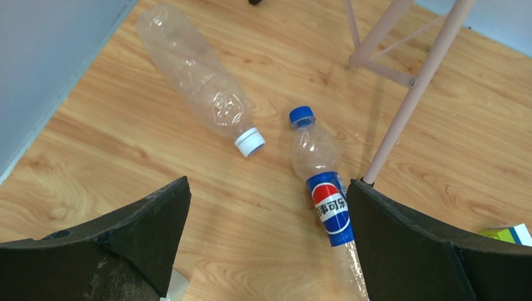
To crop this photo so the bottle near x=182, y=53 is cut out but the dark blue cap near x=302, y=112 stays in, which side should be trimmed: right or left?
Left.

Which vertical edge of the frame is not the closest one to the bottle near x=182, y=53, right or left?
Right.

